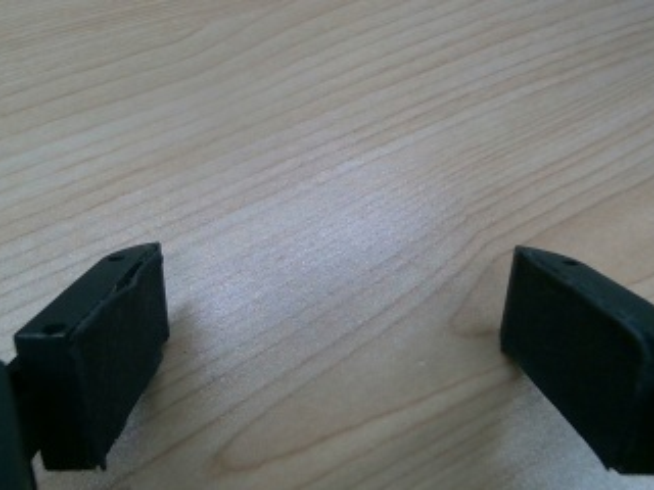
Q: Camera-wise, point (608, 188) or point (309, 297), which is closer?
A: That's point (309, 297).
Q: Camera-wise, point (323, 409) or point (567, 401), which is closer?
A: That's point (567, 401).
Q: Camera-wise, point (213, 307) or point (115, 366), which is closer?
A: That's point (115, 366).
